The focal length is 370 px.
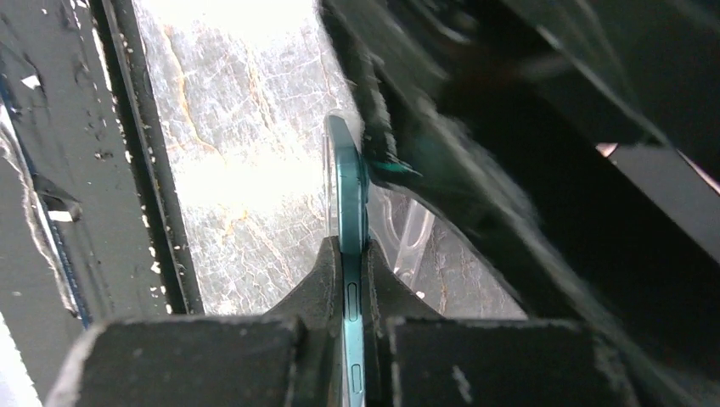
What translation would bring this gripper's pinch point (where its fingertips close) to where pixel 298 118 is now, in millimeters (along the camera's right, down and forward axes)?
(-33, -68, 66)

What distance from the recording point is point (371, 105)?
0.10 meters

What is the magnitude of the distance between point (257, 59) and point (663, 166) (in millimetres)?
252

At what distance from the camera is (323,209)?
23.2cm

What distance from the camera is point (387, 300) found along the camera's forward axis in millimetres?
85

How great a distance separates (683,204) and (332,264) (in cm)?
24.5

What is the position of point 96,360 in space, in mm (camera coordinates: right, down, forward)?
(-23, 14, 32)

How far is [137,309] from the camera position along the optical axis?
0.827 ft

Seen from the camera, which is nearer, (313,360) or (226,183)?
(313,360)

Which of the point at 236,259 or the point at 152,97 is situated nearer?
the point at 152,97

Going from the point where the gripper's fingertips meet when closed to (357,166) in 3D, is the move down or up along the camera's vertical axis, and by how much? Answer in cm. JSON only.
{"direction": "up", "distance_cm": 2.9}

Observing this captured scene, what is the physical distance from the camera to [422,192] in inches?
4.07

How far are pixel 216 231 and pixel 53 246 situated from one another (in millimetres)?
106

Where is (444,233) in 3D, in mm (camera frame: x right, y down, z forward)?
(56, 19, 238)

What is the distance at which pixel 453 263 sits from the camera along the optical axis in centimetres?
24.4

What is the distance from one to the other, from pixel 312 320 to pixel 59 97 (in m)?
0.23

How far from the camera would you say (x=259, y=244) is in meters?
0.24

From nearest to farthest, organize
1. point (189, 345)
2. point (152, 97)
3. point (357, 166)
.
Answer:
point (189, 345), point (357, 166), point (152, 97)

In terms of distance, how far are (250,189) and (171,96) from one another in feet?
0.23

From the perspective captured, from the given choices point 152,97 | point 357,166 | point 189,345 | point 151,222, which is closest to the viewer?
point 189,345

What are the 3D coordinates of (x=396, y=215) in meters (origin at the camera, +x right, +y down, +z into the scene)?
(0.024, 0.007, 0.233)

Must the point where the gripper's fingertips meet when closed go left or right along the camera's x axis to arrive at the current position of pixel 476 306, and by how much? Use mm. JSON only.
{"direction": "right", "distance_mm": 84}

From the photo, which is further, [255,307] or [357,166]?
[255,307]

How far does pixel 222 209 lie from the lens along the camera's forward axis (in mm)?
232

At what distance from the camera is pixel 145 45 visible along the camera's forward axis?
203 mm

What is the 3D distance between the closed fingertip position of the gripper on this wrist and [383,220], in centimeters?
8.7

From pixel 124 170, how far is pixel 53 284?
0.320 feet
